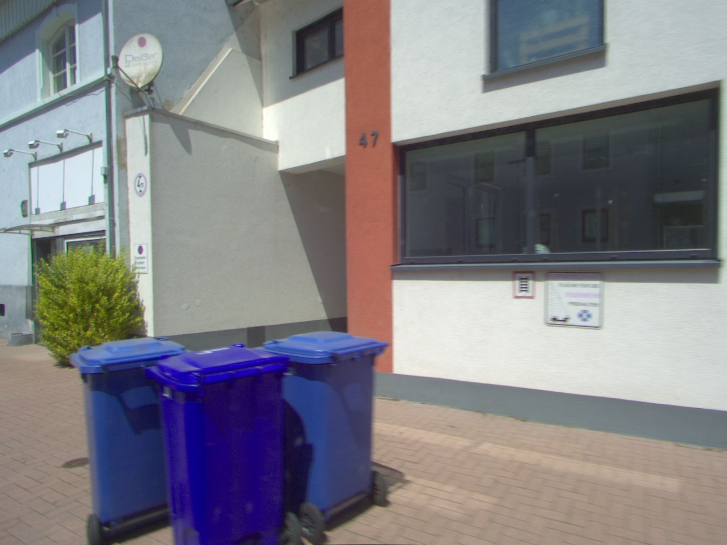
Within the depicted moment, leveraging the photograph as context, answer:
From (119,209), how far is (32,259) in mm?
3697

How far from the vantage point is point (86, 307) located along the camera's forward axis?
24.0ft

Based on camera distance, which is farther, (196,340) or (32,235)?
(32,235)

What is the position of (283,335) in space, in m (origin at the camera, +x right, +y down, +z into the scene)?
(-1.79, 1.37, 10.09)

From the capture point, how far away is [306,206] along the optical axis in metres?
10.7

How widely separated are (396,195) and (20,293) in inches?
385

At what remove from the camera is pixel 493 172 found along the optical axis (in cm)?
660

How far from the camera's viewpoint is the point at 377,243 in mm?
5250

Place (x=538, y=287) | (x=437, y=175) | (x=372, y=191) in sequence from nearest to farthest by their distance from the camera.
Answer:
(x=538, y=287) < (x=372, y=191) < (x=437, y=175)

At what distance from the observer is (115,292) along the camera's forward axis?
7.61 metres

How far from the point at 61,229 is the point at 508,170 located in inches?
348

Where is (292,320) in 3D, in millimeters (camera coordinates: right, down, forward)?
(-1640, 1078, 10326)

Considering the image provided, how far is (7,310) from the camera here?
10.6 meters

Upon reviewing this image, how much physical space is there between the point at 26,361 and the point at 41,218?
3.39 m

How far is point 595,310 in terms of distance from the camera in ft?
13.2

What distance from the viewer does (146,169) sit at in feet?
25.8

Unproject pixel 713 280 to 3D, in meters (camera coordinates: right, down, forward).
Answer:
(2.80, 0.06, 3.56)

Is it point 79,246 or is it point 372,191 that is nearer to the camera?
point 372,191

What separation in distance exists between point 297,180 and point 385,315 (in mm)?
6116

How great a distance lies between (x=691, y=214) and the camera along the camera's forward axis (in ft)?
25.1

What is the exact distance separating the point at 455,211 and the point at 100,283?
15.1 meters

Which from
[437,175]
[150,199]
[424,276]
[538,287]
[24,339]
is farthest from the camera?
[24,339]

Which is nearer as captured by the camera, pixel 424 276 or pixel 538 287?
pixel 538 287
